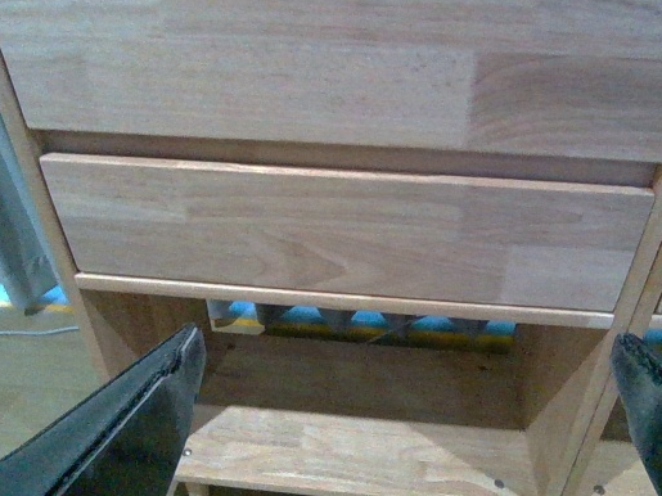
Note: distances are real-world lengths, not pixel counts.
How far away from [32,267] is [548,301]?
110.4 centimetres

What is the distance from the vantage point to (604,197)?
0.40 meters

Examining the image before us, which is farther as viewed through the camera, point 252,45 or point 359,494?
point 359,494

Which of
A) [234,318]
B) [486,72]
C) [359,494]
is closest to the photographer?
[486,72]

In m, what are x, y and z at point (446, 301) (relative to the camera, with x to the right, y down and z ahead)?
(0.111, 0.051, 0.487)

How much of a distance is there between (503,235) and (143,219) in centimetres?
32.9

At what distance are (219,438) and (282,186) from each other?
18.62 inches

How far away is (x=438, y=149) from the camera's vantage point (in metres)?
0.41

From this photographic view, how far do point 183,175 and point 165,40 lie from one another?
0.372ft

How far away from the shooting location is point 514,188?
411 mm

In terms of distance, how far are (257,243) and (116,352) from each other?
0.28 m

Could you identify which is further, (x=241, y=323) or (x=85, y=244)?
(x=241, y=323)

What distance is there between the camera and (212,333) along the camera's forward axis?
963mm

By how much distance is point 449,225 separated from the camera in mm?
440

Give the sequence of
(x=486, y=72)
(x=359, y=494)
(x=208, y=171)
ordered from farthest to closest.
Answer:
(x=359, y=494), (x=208, y=171), (x=486, y=72)

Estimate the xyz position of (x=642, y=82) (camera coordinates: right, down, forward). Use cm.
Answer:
(22.3, -11.9, 35.1)

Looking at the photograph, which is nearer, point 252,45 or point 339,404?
point 252,45

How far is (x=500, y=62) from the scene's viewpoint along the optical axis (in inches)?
14.08

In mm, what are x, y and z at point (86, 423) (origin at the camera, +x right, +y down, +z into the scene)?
(-34, 25, 74)

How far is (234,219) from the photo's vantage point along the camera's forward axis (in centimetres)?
47.2

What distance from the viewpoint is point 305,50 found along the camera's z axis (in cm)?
37.7

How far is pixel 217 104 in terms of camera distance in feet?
1.35

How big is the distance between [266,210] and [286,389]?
461 millimetres
